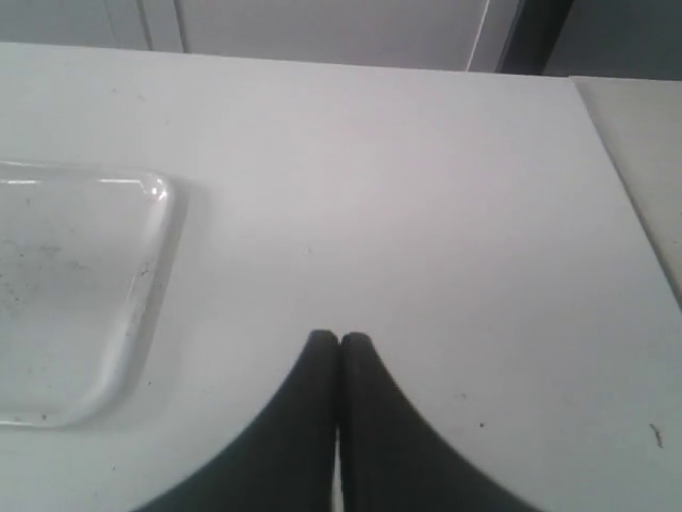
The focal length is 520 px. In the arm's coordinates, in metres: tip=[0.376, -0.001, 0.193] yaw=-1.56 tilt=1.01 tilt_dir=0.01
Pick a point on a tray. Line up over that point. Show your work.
Tray: pixel (147, 275)
Going straight down, the gripper lands: below the image
Gap right in the image ~ -0.121 m
Gap up in the image ~ 0.142 m
Image right, in the arm's axes = (cos(yaw), sin(yaw)) = (cos(-1.56), sin(-1.56)) = (0.011, -1.000)
Image up, in the arm's axes = (-sin(yaw), cos(yaw)) = (1.000, 0.011)
Move = gap right * image right + gap up * image up = -0.121 * (0.011, -1.000) + 0.142 * (1.000, 0.011) = (0.141, 0.123) m
Target = tip + move = (0.376, -0.001) + (0.141, 0.123) = (0.517, 0.122) m
Length of the move = sqrt(0.141**2 + 0.123**2) = 0.187 m
Lined up already (within 0.02 m)? 0.187 >= 0.02, so no
